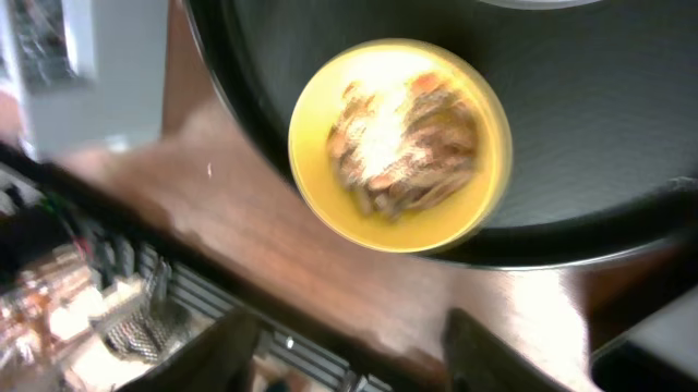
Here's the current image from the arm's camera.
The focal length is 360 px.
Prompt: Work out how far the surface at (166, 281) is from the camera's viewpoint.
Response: 377mm

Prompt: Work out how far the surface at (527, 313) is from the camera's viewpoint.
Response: 271mm

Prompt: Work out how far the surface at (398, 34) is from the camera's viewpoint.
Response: 211mm

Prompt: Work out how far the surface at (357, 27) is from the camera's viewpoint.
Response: 217mm

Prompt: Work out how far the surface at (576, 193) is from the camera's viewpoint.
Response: 217mm

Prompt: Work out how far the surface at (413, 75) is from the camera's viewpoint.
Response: 204mm

